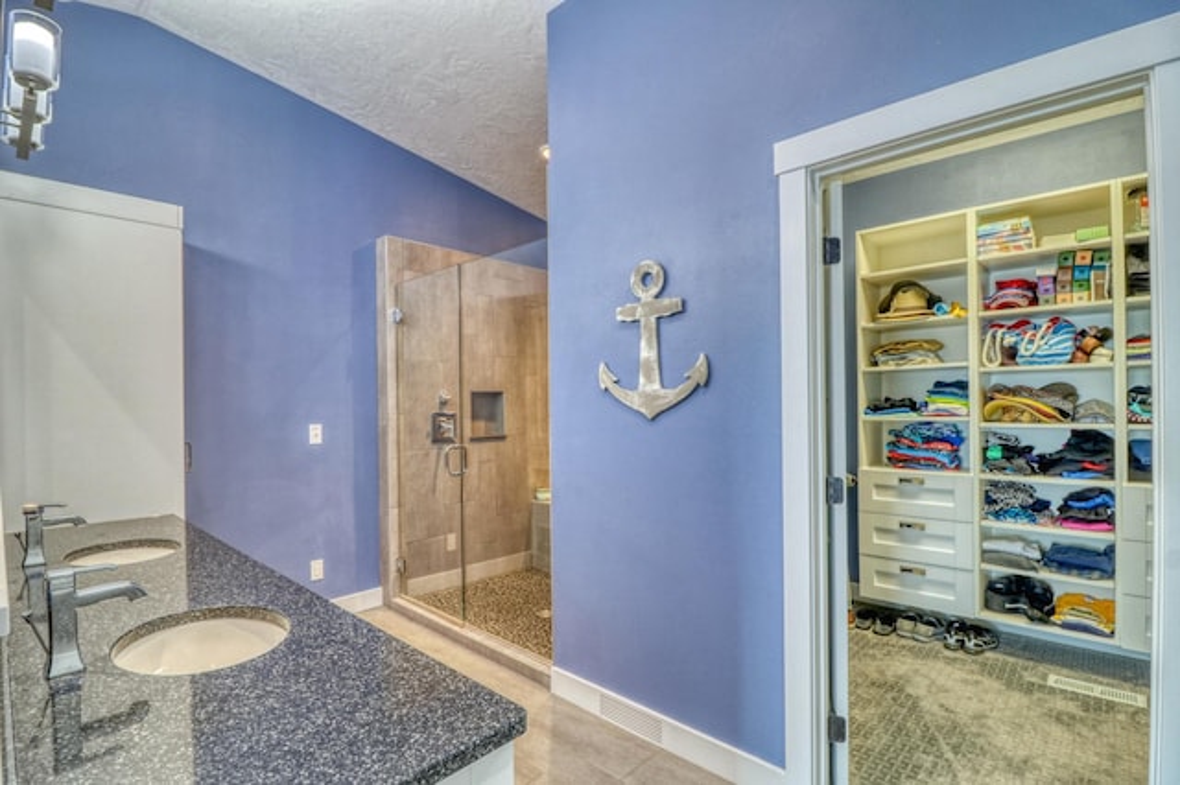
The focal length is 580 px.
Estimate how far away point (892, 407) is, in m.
3.31
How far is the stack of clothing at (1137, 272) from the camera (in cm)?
264.3
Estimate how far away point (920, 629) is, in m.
3.03
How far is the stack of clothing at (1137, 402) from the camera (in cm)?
259.8
